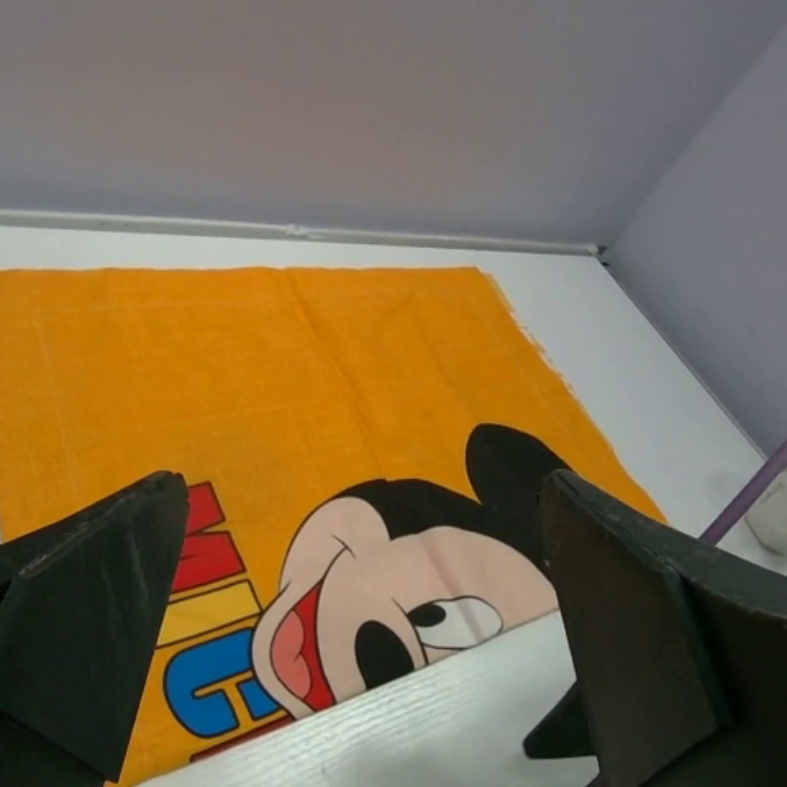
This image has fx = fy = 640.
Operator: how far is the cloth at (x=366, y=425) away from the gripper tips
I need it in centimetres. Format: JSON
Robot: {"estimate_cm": 41.8}
